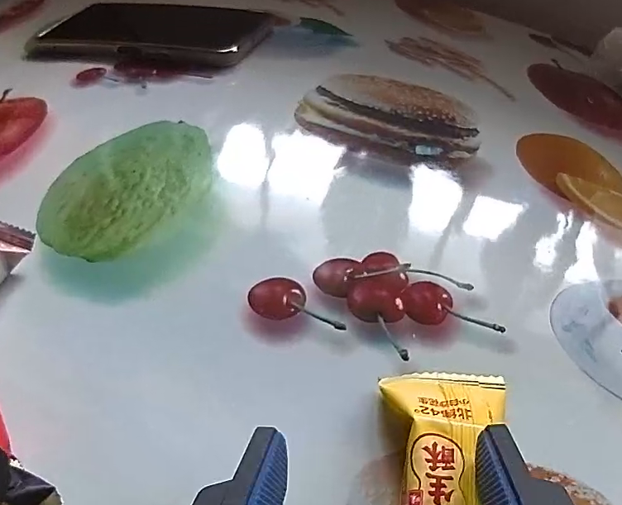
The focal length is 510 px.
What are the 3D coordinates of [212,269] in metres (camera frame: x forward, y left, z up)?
(0.179, 0.035, -0.005)

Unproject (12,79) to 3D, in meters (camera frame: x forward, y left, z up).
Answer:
(0.279, 0.196, 0.116)

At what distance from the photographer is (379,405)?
147mm

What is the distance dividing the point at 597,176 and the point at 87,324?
0.817 ft

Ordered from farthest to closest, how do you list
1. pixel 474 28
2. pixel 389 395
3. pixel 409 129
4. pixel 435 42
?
1. pixel 474 28
2. pixel 435 42
3. pixel 409 129
4. pixel 389 395

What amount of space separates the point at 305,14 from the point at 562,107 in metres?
0.193

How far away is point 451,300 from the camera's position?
175 millimetres

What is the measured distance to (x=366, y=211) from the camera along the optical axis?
204 mm

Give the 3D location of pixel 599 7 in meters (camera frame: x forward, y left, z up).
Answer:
(0.372, -0.251, 0.233)

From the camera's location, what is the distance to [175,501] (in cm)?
12.4

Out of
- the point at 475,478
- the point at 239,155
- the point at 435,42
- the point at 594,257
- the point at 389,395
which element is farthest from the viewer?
the point at 435,42

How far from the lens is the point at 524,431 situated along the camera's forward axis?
14.1 centimetres

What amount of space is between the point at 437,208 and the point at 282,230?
6.6cm

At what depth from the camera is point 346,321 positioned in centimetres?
16.7

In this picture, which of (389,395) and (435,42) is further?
(435,42)

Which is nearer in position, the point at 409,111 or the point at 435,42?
the point at 409,111

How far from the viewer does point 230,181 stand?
21.2 centimetres

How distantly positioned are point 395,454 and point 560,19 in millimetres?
425

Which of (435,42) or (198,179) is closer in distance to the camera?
(198,179)

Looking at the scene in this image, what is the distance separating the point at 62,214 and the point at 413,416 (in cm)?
16.0

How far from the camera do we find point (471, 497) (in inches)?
4.30

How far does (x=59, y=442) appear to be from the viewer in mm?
132

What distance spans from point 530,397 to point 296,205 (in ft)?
0.376
